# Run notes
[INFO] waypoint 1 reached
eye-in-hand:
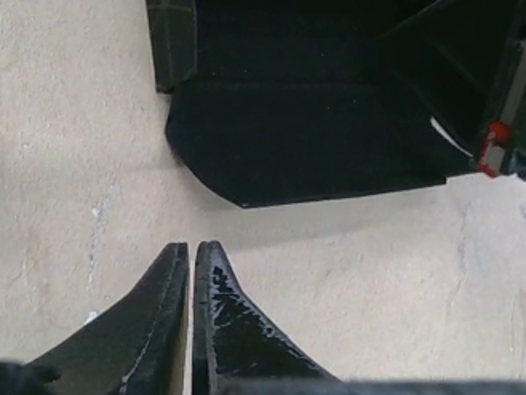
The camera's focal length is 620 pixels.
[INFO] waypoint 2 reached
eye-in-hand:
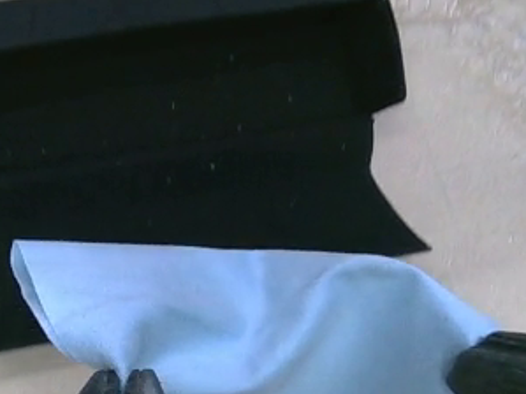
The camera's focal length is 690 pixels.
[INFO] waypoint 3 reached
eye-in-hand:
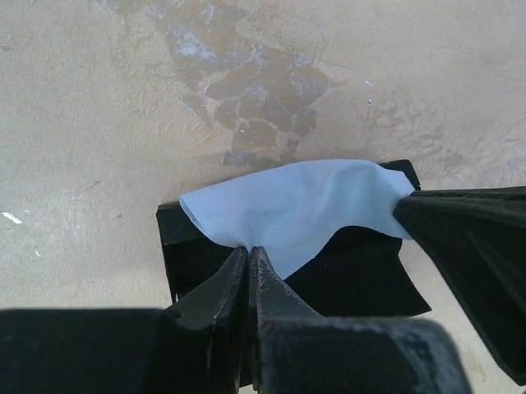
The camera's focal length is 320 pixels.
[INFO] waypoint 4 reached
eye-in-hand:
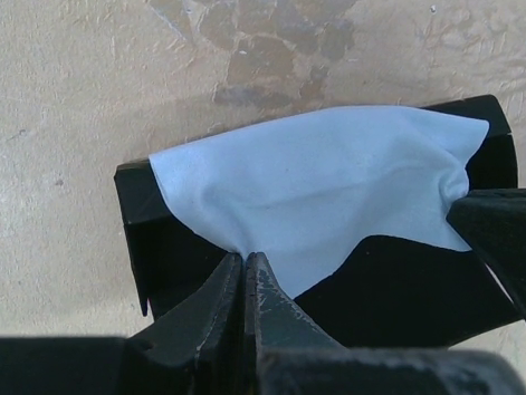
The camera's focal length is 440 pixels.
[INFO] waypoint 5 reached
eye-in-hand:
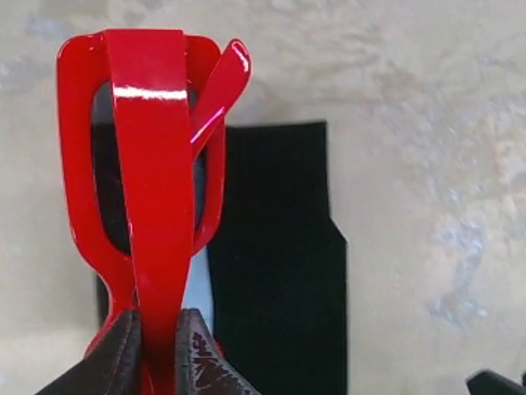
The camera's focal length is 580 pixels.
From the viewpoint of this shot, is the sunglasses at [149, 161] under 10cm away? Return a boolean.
false

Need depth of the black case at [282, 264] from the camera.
26.6cm.

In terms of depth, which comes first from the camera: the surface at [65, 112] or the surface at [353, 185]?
The nearer one is the surface at [65, 112].

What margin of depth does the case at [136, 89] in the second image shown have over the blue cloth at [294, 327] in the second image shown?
The gap is 6.9cm.

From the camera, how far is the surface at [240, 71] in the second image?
Looks like 25.0cm.

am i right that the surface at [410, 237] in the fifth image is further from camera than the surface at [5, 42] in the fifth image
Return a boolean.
true

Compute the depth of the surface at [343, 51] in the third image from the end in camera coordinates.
21.8cm or so.

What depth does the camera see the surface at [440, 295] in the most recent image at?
The surface at [440, 295] in the most recent image sits about 31.6cm away.

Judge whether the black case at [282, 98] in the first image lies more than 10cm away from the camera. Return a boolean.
true

